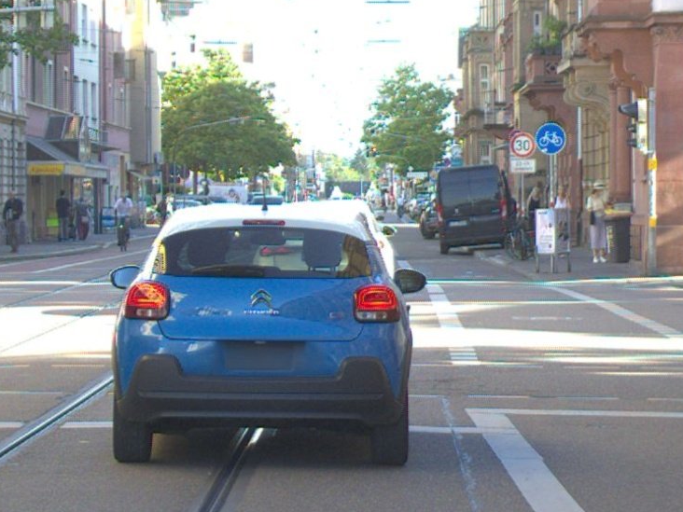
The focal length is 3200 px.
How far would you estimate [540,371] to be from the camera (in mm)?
27310

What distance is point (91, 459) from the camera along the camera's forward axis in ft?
60.2

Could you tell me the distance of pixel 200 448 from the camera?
62.1 ft

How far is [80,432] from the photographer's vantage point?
19.9m

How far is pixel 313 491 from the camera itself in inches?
647

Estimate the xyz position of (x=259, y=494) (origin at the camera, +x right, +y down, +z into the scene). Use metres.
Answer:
(-0.41, 1.19, 16.07)

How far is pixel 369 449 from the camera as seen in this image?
62.4ft

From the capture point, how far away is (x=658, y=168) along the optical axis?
71970 mm

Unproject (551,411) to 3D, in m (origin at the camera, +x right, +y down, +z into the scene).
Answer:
(1.50, 1.11, 22.83)

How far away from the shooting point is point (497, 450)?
19212mm

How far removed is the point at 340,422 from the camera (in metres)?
18.0

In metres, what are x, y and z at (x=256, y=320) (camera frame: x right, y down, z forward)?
(-0.47, 0.35, 17.39)
